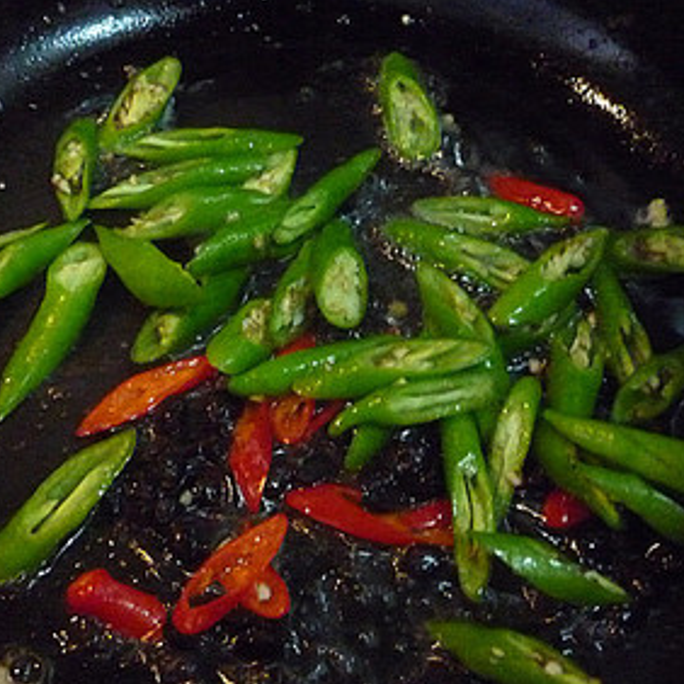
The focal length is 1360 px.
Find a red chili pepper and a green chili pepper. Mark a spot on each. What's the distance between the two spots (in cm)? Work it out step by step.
Red chili pepper: pixel (369, 522), depth ≈ 28.1 cm
Green chili pepper: pixel (670, 462), depth ≈ 27.9 cm
Gap in the image plane ≈ 6.3 cm
Depth gap = 28.1 - 27.9 = 0.2 cm
Total distance = sqrt(gap in the image plane^2 + depth gap^2) = sqrt(6.3^2 + 0.2^2) = 6.3 cm
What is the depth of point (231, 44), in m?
0.35
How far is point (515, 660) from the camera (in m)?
0.26
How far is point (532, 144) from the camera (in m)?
0.34
